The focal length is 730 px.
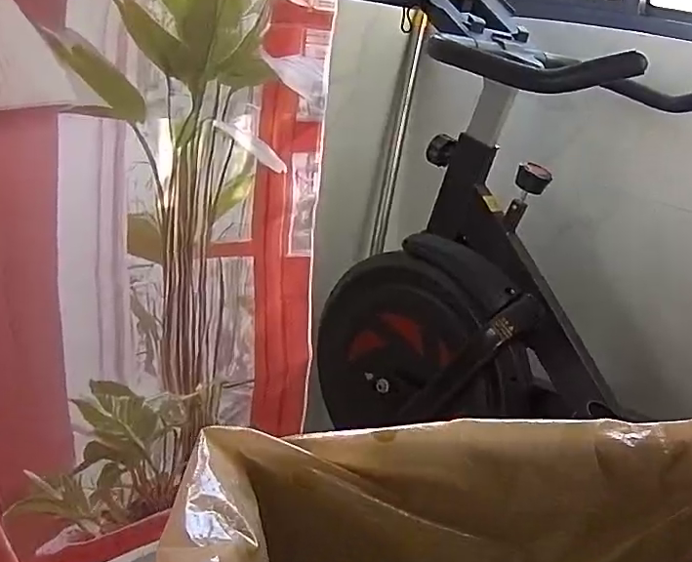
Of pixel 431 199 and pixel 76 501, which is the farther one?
pixel 431 199

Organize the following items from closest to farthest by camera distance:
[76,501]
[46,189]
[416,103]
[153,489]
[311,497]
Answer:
[311,497], [46,189], [76,501], [153,489], [416,103]

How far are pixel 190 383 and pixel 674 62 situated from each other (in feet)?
3.05

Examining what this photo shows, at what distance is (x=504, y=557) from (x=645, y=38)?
112.0 cm

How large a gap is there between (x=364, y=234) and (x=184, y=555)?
1377 millimetres

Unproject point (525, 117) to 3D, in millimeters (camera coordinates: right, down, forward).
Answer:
(335, -324, 1362)

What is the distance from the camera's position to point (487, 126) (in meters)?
1.11

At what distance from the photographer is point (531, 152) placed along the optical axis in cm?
136.3

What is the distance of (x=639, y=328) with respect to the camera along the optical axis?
1.24 metres

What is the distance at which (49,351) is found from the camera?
78.0 centimetres

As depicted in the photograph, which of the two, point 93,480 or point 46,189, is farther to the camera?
point 93,480

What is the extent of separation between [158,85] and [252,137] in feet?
0.51

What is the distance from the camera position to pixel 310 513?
275 mm

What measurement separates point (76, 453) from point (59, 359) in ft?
0.41

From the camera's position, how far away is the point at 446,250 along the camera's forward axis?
46.21 inches

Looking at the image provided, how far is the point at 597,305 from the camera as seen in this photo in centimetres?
129.8

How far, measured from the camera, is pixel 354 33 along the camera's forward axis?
1.39m

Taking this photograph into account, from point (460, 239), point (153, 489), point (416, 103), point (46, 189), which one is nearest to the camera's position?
point (46, 189)

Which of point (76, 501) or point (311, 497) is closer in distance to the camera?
point (311, 497)

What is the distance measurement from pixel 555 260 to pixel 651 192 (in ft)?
0.80

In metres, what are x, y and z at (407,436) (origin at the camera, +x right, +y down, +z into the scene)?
(0.024, 0.062, 0.287)

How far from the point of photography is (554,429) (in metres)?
0.30

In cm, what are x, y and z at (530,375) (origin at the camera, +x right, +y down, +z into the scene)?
(29.0, 14.6, 111.9)
